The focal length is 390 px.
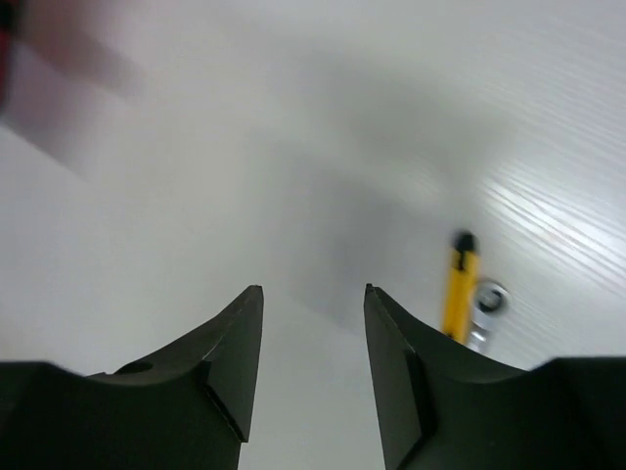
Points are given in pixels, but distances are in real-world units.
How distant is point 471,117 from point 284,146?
113 millimetres

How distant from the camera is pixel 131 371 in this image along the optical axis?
72 millimetres

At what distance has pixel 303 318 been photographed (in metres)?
0.265

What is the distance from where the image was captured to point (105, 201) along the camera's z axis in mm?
301

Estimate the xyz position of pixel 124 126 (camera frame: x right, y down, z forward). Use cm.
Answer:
(-14.5, -8.4, 28.3)

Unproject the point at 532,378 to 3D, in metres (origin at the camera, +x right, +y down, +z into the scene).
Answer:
(0.022, 0.015, 0.040)

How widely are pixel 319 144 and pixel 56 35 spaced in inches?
8.92

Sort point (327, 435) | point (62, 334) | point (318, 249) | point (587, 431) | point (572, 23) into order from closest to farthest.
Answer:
point (587, 431) → point (572, 23) → point (318, 249) → point (327, 435) → point (62, 334)

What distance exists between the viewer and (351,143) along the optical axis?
233mm

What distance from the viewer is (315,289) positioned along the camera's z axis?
0.848 feet

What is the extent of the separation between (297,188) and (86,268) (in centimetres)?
20.4

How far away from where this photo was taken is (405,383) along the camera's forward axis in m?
0.080

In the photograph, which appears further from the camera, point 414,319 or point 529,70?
point 529,70

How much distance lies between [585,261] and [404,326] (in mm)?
161

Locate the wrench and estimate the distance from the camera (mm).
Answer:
(485, 301), 225 mm

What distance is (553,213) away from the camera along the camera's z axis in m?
0.207

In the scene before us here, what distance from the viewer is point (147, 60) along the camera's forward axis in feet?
0.878

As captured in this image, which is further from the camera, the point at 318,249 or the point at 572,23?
the point at 318,249
